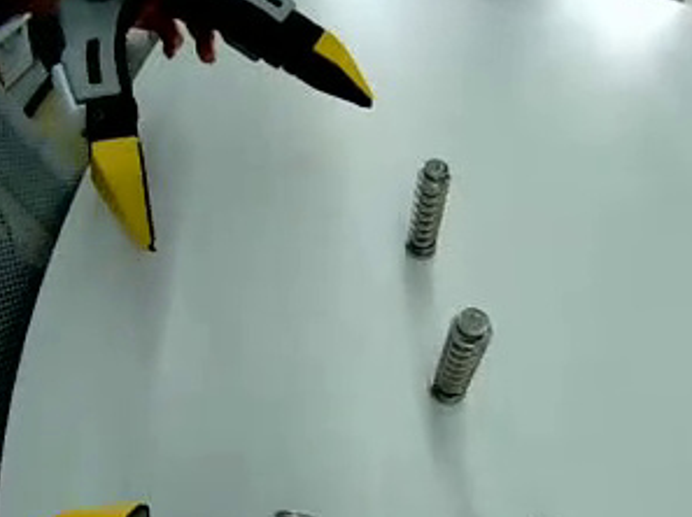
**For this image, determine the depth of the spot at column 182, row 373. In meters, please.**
approx. 0.222m

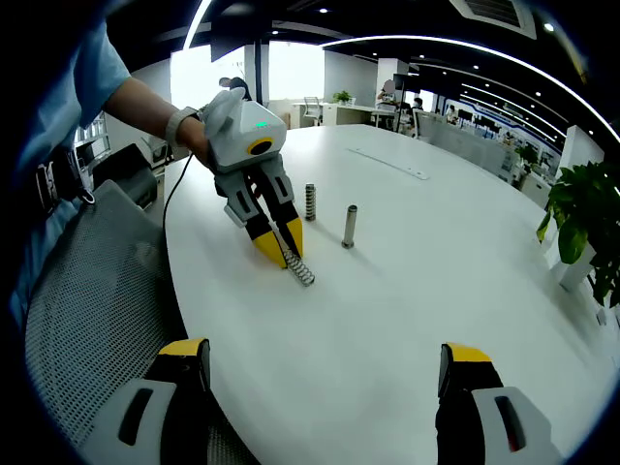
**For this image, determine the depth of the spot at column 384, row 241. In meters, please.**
approx. 0.287m

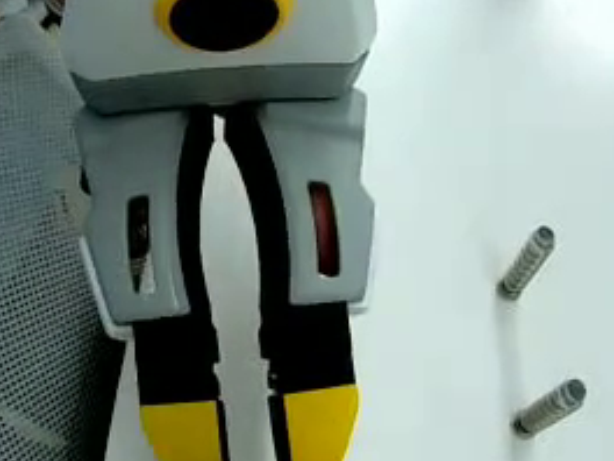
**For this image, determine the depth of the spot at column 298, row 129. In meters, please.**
approx. 0.139m

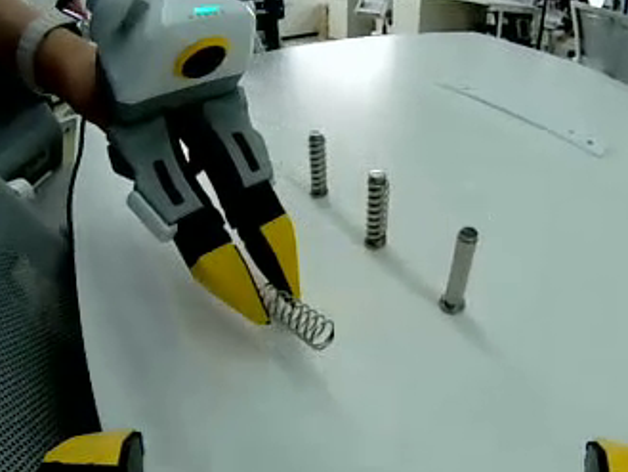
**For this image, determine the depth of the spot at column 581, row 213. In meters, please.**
approx. 0.325m

